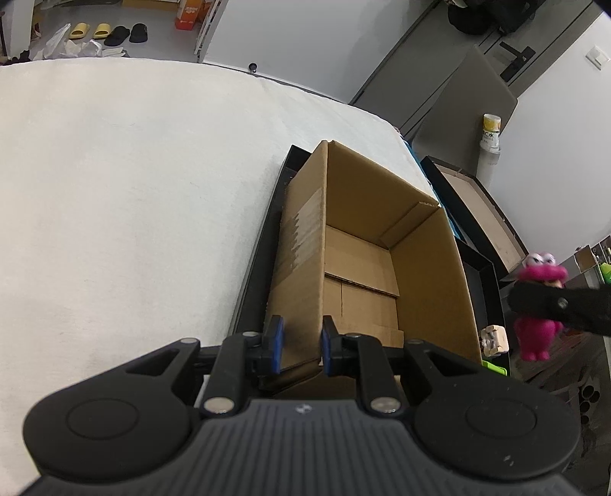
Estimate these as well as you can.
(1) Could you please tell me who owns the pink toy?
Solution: I can't tell from the photo.
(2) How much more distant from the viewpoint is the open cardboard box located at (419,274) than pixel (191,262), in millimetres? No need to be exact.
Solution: 48 mm
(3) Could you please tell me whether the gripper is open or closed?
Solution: Partly open.
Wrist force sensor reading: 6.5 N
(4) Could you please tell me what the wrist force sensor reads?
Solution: 6.5 N.
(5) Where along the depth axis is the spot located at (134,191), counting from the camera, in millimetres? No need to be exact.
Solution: 240 mm
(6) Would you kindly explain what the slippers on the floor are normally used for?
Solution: They are worn on the feet, usually for walking around indoors.
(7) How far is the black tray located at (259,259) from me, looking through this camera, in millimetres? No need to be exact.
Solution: 255 mm
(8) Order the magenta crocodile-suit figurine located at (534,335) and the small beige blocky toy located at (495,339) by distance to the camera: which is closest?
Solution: the magenta crocodile-suit figurine
